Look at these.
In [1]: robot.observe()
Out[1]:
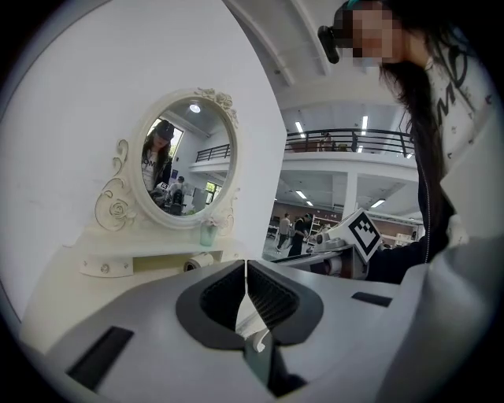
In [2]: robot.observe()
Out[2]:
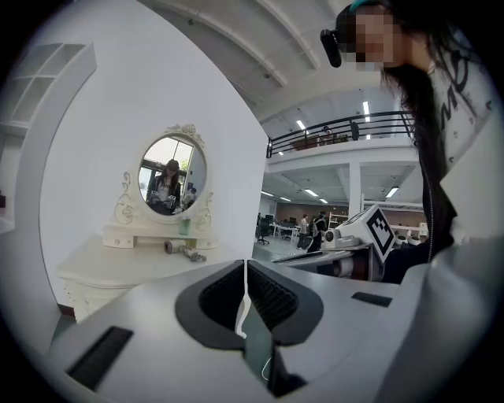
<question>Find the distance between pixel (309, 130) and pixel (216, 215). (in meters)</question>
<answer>~4.052 m</answer>
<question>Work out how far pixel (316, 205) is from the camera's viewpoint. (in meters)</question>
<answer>Approximately 4.736 m.</answer>
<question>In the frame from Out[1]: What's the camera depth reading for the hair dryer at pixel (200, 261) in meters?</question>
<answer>0.388 m from the camera.</answer>
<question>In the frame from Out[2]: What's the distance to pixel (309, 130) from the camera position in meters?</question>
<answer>The depth is 3.326 m.</answer>
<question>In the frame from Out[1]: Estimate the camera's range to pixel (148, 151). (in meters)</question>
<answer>Pixel (148, 151) sits about 0.333 m away.</answer>
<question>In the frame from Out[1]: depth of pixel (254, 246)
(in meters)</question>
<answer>It's about 0.993 m away.</answer>
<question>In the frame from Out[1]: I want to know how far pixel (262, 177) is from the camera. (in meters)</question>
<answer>Maybe 0.932 m.</answer>
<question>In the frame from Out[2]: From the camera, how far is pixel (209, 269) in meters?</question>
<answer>About 0.087 m from the camera.</answer>
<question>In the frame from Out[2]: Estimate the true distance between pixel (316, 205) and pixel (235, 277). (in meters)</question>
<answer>About 5.475 m, straight-line.</answer>
